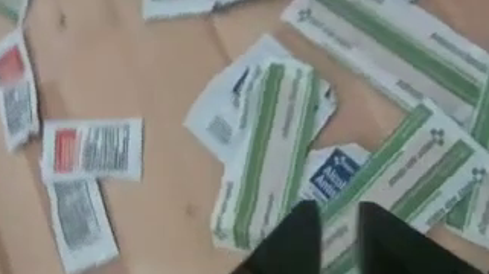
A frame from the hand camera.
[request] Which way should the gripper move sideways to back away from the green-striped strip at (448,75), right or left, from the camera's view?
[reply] left
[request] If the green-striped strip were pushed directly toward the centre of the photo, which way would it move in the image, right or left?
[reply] left
